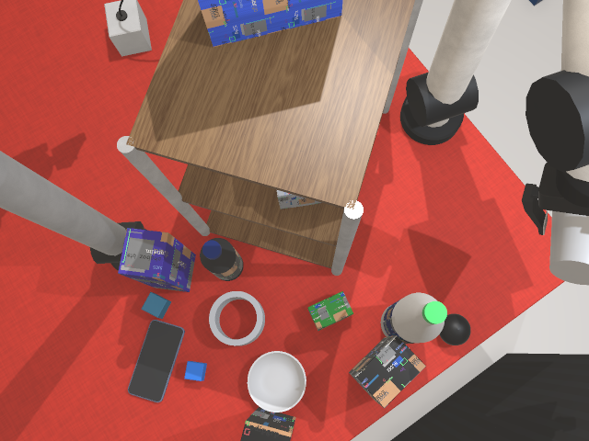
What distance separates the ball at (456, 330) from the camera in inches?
37.9

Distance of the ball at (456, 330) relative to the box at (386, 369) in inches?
7.1

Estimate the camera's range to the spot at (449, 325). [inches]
38.1

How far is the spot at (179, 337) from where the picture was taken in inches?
40.3

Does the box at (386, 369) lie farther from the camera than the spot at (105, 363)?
Nope.

